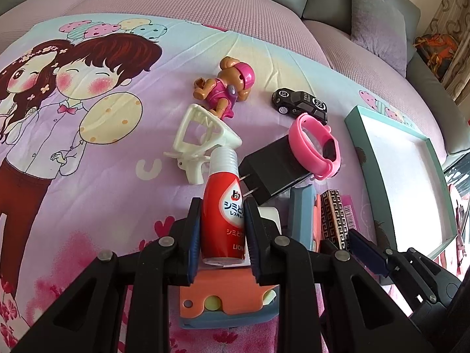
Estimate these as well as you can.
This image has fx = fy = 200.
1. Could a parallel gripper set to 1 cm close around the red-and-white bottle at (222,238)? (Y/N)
N
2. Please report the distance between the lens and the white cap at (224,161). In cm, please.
12.5
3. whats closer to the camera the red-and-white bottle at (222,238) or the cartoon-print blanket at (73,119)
red-and-white bottle
